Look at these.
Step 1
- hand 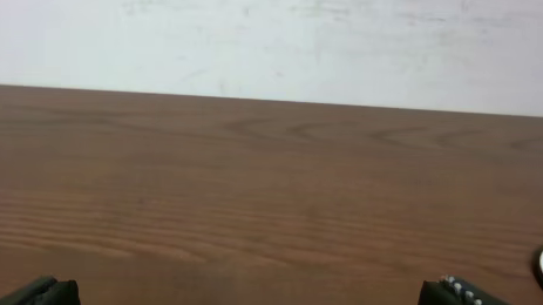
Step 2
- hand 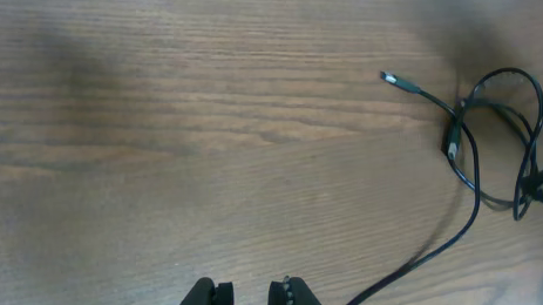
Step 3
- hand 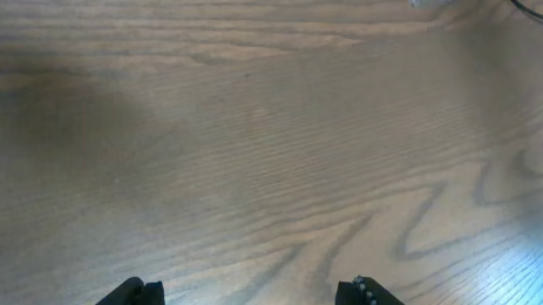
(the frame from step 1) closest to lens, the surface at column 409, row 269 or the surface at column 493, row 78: The surface at column 409, row 269.
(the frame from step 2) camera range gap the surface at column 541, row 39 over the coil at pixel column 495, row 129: 99 mm.
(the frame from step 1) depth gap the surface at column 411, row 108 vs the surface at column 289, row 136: 113 mm.
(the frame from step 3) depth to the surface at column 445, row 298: 386 mm.
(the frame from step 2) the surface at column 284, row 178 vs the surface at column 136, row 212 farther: The surface at column 284, row 178.
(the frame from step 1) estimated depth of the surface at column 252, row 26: 564 mm.
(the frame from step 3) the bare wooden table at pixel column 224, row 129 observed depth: 338 mm.
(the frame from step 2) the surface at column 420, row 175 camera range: 401 mm.
